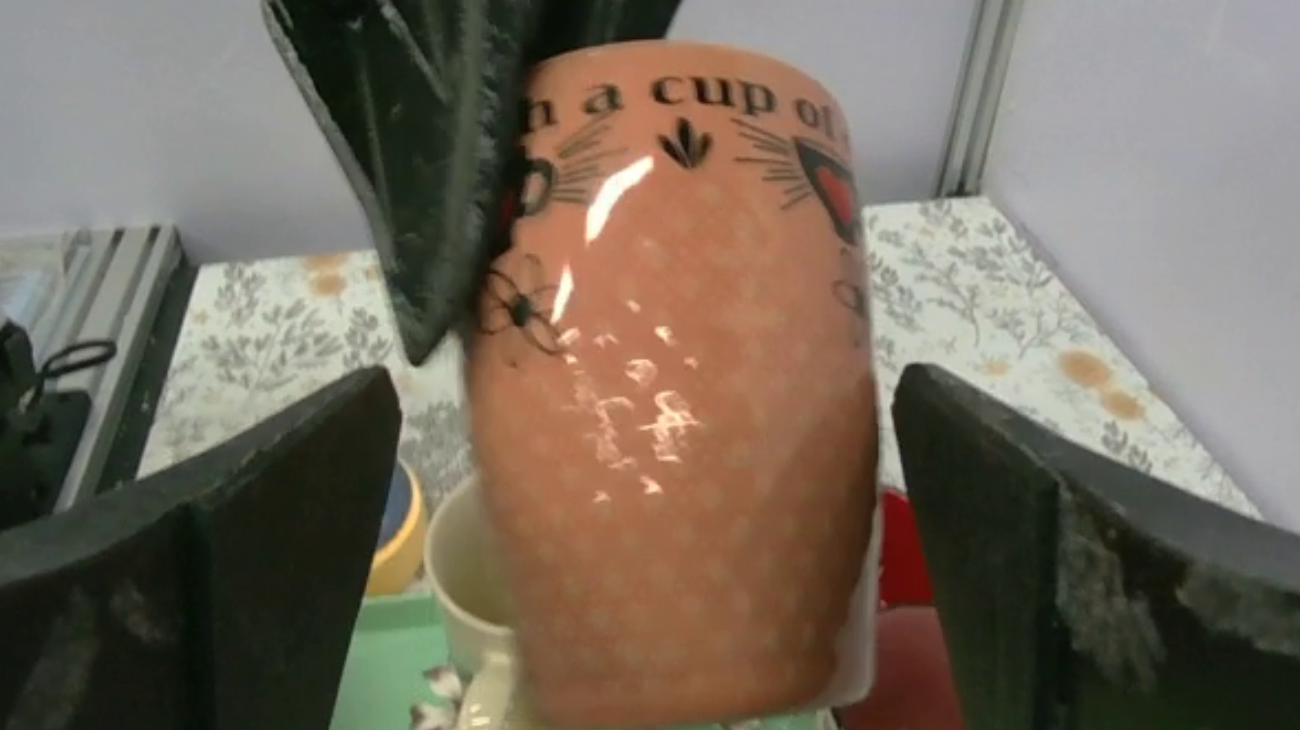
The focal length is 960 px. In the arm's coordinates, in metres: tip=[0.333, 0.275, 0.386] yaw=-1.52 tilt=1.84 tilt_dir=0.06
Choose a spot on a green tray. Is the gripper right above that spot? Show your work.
Green tray: pixel (396, 709)
Where the gripper would land: (643, 383)
Error right in the image ≈ -0.114 m
Error up in the image ≈ 0.160 m, after correcting for the viewing angle (in raw pixels, the point is below the landing spot)
Image right, in the arm's axes = (cos(yaw), sin(yaw)) = (cos(-1.52), sin(-1.52)) = (0.051, -0.999)
Image up, in the arm's axes = (-sin(yaw), cos(yaw)) = (0.999, 0.051)
Move = error right · image right + error up · image up = -0.114 · (0.051, -0.999) + 0.160 · (0.999, 0.051) = (0.154, 0.122) m
Goal = tip + move = (0.333, 0.275) + (0.154, 0.122) = (0.487, 0.397) m
Length of the move = √(0.154² + 0.122²) = 0.196 m
Lined up (within 0.02 m)? 0.196 ≥ 0.02, so no
